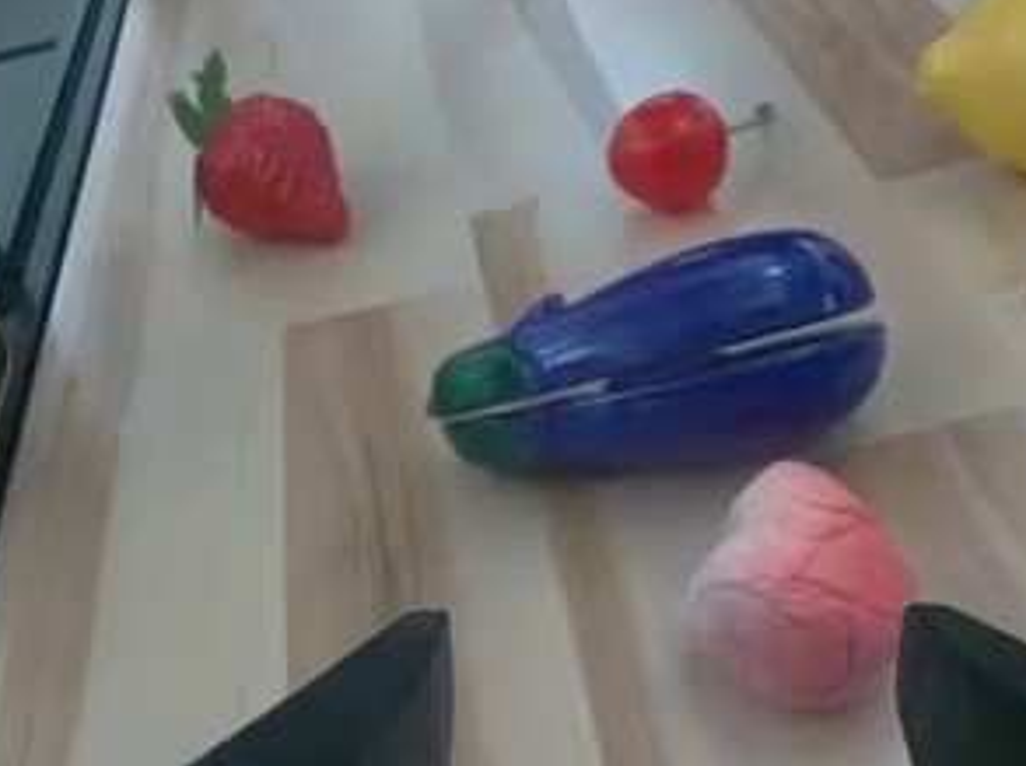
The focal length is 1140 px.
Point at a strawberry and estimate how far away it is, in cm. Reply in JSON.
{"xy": [267, 183], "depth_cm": 25.0}
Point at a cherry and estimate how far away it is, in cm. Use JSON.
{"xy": [674, 134], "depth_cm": 23.4}
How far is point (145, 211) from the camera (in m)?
0.286
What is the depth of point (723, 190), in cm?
24.9
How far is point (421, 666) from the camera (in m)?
0.091
